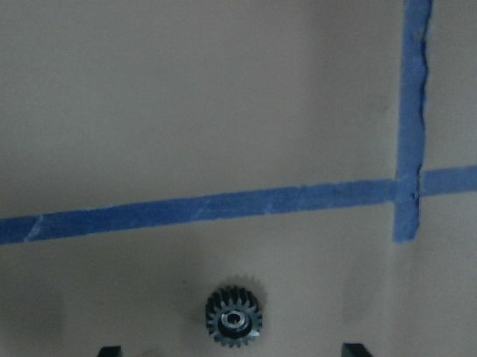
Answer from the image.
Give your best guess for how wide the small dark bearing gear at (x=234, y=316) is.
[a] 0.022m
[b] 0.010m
a
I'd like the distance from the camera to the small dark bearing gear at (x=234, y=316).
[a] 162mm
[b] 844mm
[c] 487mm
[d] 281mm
a
